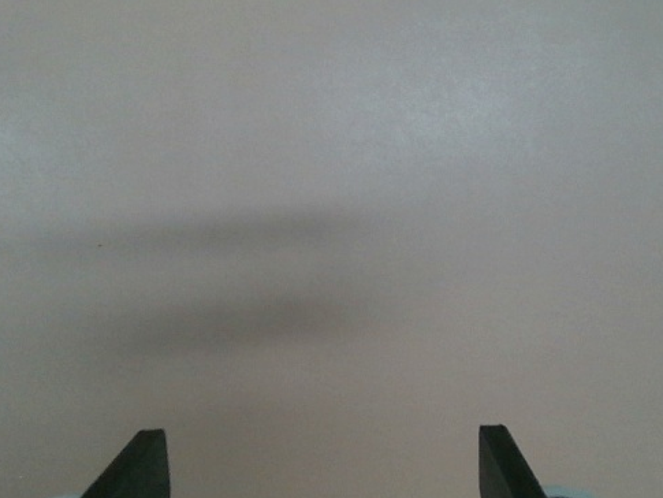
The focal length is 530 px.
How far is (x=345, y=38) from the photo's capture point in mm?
507

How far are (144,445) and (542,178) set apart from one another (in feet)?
1.564

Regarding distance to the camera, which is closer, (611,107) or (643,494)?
(611,107)

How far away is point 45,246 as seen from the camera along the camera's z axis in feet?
1.853

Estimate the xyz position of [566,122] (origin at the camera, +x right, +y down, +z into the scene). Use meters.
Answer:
(0.233, -0.126, 0.509)

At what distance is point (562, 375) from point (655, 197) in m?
0.209

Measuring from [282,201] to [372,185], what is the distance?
0.093m

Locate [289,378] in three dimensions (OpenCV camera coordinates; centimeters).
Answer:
(-4.5, 13.9, 57.6)

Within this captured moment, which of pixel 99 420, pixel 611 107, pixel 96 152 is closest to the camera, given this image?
pixel 611 107

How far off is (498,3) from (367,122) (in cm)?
16.8

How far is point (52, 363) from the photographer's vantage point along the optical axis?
0.589m

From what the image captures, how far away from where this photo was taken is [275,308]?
1.847 ft

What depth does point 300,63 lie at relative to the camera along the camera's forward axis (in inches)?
20.25

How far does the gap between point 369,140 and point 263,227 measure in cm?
14.0

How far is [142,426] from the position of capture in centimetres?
59.6

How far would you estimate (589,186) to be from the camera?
0.519 m

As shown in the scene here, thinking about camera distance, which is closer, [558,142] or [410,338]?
[558,142]

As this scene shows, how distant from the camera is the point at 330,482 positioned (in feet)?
1.954

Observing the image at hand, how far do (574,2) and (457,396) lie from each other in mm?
416

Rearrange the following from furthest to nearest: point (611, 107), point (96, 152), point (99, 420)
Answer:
point (99, 420)
point (96, 152)
point (611, 107)

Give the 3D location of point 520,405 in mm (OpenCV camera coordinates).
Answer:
(206, 171, 566)

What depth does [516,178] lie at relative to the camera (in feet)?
1.713
